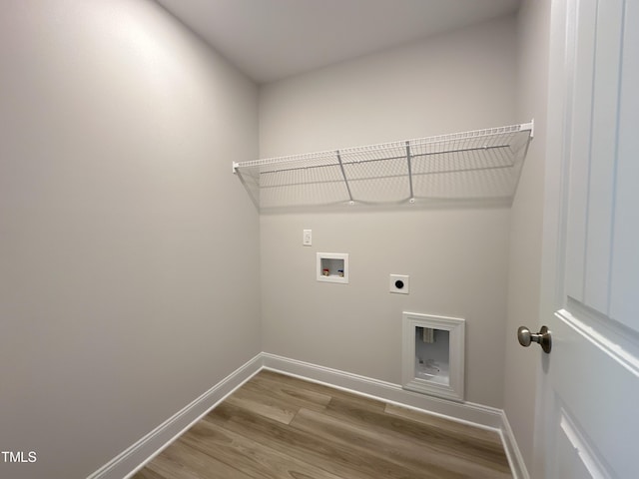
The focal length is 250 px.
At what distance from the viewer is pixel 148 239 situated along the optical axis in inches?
52.6

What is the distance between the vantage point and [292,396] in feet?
5.98

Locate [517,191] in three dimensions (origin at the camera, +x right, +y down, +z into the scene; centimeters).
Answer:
(104, -25, 132)

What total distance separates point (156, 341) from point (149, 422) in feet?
1.40

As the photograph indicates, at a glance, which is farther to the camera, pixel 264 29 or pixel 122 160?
pixel 264 29

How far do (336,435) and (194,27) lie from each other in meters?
2.58

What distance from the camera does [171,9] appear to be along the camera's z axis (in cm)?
139

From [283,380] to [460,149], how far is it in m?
2.08

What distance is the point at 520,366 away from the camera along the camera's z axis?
123 cm

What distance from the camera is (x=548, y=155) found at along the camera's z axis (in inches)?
26.7

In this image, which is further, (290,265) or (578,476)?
(290,265)

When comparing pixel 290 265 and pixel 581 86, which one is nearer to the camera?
pixel 581 86

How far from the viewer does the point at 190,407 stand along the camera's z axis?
1568 mm

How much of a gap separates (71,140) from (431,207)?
184 centimetres

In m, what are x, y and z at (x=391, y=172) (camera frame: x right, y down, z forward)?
(0.48, -0.45, 1.68)

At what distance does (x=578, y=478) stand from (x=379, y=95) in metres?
1.88

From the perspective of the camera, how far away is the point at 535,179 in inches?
42.7

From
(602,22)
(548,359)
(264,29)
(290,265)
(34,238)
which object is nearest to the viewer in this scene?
(602,22)

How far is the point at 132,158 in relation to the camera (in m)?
1.26

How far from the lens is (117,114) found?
1.20 metres

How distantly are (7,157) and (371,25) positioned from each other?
180cm

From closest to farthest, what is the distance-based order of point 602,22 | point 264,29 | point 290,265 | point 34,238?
point 602,22, point 34,238, point 264,29, point 290,265

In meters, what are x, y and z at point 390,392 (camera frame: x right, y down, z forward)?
(0.50, 1.07, 1.75)
